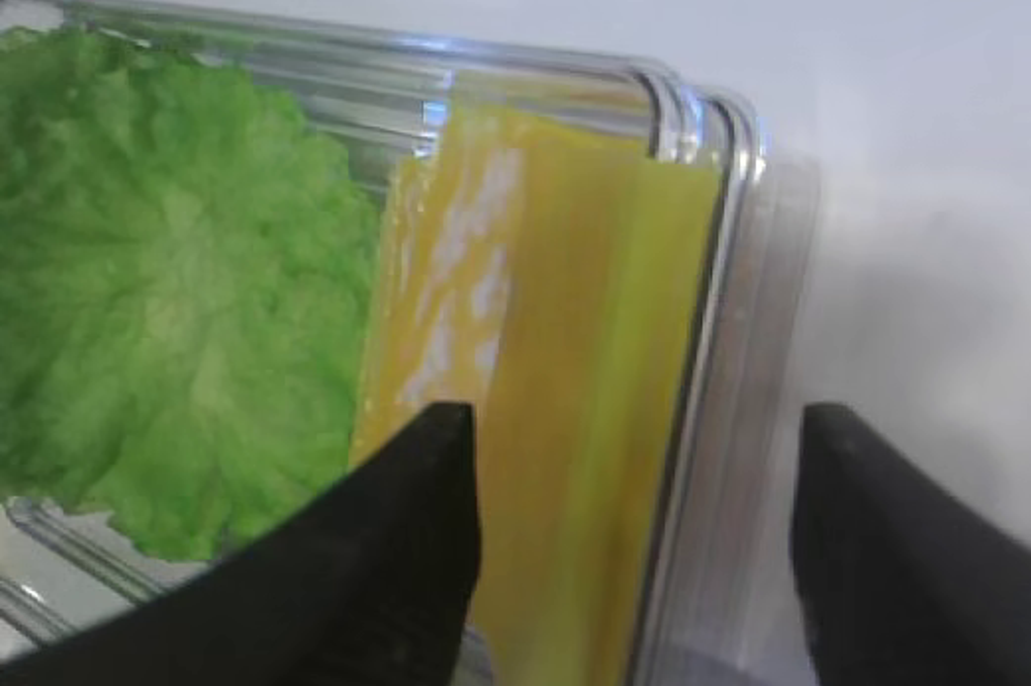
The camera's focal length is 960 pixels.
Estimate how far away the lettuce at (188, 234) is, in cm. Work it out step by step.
True size ~ 12.1 cm
Edges: (188, 54), (188, 558)
Apparent size = 558 - 54 = 504 px
Distance = focal length * true size / apparent size = 960 * 12.1 / 504 = 23.0 cm
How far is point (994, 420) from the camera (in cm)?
17.4
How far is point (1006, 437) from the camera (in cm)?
17.3
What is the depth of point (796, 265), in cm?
19.3
